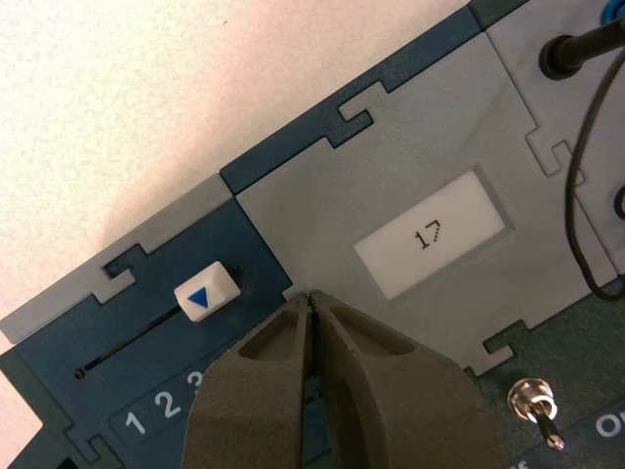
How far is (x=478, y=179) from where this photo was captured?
0.150 meters

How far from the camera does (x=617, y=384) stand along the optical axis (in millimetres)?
165

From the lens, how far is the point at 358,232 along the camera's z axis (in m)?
0.150

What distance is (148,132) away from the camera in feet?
0.725

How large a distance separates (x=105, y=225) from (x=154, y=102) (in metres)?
0.073

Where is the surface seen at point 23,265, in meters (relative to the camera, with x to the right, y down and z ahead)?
(-0.163, 0.017, 0.226)

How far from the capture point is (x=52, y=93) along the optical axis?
0.214 m

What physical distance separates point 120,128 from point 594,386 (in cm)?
24.3

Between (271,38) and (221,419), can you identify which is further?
(271,38)

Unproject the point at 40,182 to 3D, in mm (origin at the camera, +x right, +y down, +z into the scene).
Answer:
(-149, -29, 220)

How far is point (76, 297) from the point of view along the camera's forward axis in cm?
14.5

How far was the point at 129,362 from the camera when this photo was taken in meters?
0.150

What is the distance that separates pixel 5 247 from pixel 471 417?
252mm

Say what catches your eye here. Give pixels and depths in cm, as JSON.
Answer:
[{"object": "small display", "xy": [432, 234], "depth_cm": 15.2}, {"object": "top slider", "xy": [206, 291], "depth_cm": 13.5}]

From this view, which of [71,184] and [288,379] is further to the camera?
[71,184]

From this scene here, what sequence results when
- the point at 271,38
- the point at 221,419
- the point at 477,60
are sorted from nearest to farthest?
the point at 221,419 < the point at 477,60 < the point at 271,38

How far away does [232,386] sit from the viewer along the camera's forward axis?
0.250ft

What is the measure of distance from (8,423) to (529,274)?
0.959 feet
